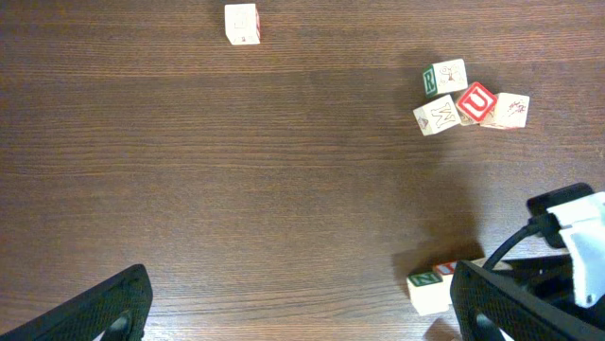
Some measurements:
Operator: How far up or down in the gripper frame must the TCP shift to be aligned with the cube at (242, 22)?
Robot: up by 2.8 inches
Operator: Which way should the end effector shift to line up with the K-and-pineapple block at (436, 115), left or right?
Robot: right
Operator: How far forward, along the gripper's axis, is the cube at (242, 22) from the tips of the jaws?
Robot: roughly 10.4 inches
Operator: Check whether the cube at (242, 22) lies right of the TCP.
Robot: no
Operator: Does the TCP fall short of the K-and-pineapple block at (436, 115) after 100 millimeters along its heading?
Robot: yes
